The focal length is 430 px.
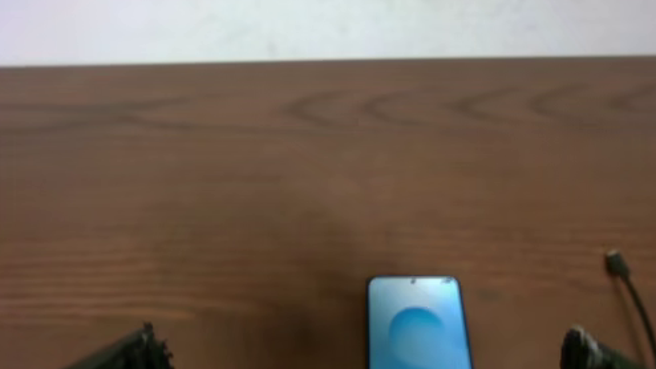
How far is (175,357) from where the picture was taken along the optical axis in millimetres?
317

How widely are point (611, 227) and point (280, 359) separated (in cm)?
31.8

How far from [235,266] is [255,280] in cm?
2.3

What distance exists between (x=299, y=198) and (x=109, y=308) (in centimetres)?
18.0

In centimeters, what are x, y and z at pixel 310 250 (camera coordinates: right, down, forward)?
(-1.5, 5.7, 37.6)

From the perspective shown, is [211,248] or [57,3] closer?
[211,248]

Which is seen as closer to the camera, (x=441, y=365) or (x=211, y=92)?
(x=441, y=365)

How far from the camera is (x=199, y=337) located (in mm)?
327

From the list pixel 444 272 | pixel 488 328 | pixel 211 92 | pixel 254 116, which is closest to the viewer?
pixel 488 328

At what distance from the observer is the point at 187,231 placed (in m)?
0.395

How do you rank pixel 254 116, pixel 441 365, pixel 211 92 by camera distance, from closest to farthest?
pixel 441 365 < pixel 254 116 < pixel 211 92

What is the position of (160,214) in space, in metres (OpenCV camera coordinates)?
(-0.153, 0.028, 0.409)

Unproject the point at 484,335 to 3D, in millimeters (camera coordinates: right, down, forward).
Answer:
(120, 116, 316)

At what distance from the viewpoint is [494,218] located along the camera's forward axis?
1.281ft

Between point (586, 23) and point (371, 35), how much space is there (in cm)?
28.0

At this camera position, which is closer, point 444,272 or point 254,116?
point 444,272

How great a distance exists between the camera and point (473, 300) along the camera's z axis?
335mm

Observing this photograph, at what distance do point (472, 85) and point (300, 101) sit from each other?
8.36 inches

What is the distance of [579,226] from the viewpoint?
14.94 inches

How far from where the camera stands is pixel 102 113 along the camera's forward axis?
1.674 feet

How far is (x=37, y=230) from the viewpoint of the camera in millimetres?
403

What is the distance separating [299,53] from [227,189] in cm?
22.8

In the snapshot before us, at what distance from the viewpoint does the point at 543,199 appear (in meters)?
0.403
